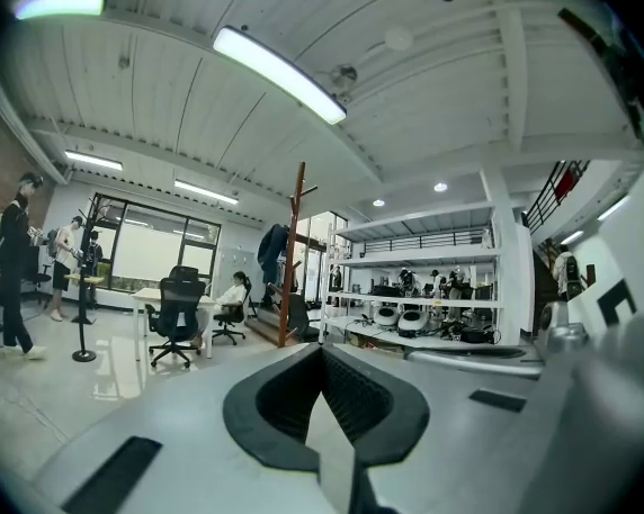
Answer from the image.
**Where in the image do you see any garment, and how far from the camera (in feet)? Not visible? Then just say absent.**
(273, 246), 2.3 feet

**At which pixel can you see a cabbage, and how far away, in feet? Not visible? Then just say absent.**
absent

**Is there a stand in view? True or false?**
true

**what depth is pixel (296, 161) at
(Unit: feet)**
7.6 feet

